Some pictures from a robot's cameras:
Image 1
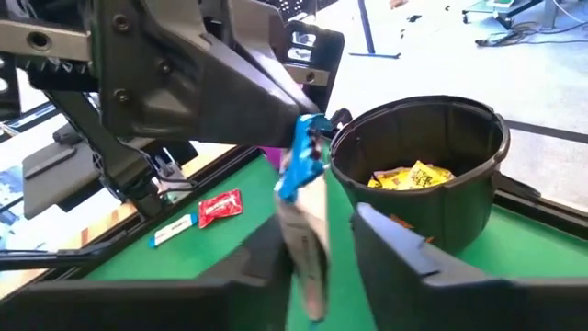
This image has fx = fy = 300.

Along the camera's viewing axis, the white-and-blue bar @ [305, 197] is 7cm out.
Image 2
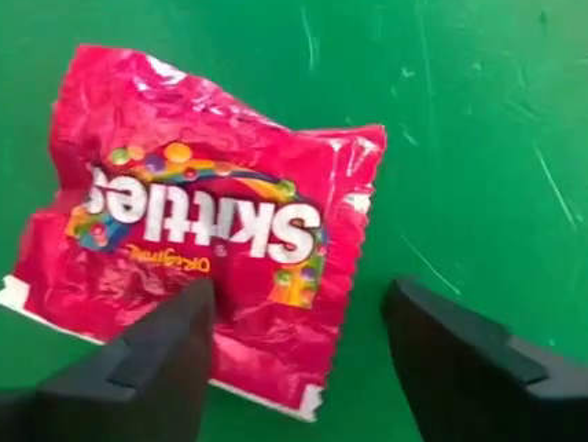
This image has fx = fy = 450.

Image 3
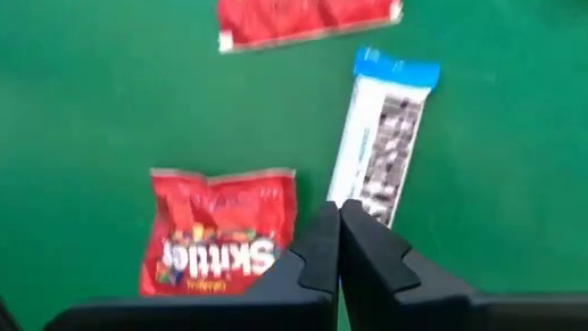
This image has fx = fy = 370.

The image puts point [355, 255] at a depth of 8cm.
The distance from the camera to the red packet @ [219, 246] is 16cm.
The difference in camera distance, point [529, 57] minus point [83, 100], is -7cm.
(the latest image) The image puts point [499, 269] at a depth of 14cm.
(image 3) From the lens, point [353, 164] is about 15cm away.
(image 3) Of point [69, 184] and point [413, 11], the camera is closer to point [413, 11].
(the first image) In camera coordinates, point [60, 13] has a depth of 11cm.
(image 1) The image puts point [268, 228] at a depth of 8cm.
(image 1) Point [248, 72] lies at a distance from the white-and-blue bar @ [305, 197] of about 4cm.
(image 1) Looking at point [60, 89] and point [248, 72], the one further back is point [60, 89].
